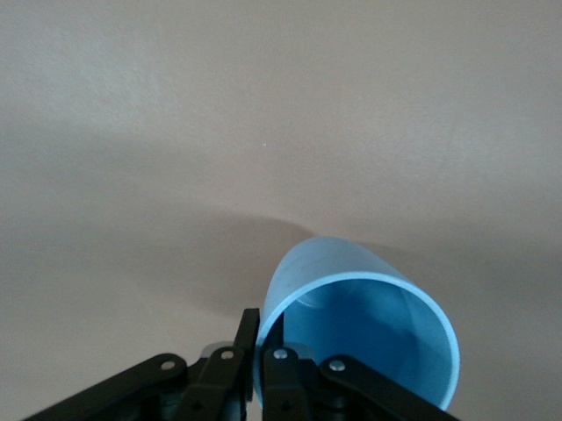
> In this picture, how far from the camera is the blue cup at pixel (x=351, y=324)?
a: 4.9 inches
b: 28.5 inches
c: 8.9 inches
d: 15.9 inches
c
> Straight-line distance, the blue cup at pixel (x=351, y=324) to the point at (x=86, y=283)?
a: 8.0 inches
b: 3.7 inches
a
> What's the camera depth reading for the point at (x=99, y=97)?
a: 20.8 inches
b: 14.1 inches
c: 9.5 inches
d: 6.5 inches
c
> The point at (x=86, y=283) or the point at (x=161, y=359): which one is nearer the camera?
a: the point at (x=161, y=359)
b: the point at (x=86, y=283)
a
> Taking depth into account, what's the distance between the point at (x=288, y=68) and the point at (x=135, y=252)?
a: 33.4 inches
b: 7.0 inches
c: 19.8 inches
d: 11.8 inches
b
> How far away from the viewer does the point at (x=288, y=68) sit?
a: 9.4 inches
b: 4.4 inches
a
